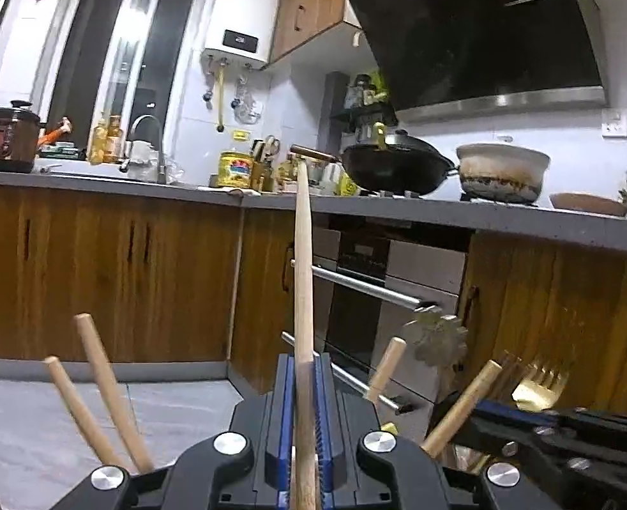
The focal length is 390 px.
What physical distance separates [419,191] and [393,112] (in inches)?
22.28

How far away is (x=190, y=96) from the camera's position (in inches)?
74.28

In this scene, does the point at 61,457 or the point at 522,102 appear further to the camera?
the point at 522,102

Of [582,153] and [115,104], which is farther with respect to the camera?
[115,104]

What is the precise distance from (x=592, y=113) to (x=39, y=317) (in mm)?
1947

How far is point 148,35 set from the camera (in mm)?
1820

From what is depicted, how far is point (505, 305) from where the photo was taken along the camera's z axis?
571mm

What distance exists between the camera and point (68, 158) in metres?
1.63

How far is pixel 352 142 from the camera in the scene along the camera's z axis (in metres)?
1.85

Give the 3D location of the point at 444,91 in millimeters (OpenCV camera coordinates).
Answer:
(471, -591, 1277)

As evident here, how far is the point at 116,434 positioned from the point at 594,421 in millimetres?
1266

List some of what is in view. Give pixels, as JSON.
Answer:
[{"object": "long wooden handle", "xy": [302, 268]}]

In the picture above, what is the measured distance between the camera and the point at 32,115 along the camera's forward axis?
1.18 metres

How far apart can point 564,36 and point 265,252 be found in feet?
3.87

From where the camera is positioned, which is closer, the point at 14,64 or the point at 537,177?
the point at 537,177

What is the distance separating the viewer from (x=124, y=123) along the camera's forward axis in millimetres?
1839

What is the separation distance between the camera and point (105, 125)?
173.1cm

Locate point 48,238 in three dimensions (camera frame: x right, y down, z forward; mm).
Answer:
(-932, -70, 1160)
